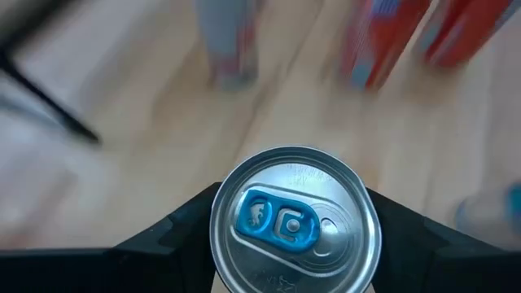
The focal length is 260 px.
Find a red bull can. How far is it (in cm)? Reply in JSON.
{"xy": [226, 15], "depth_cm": 22.2}
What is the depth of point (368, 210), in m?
0.08
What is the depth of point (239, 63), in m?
0.27
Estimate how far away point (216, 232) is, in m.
0.08
